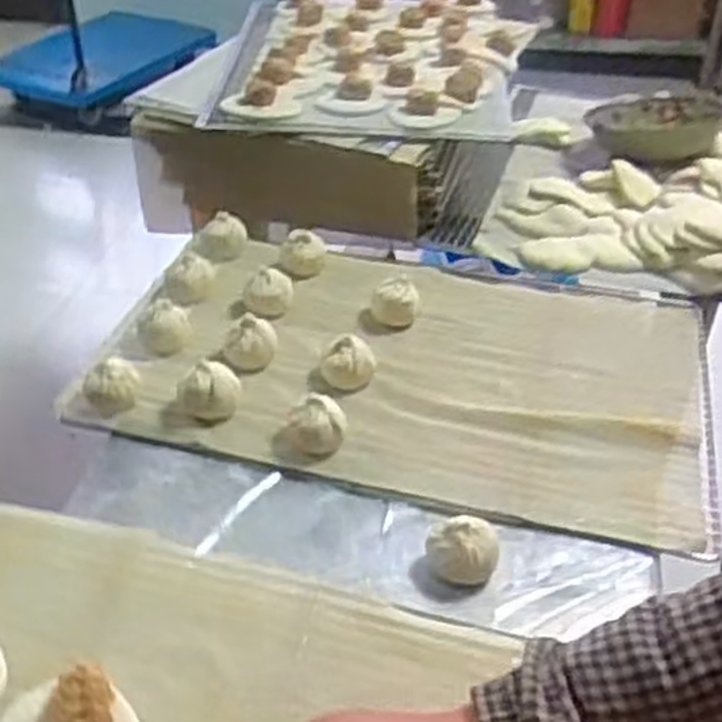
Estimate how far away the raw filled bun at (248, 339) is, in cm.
97.5
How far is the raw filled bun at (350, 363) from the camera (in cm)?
94.4
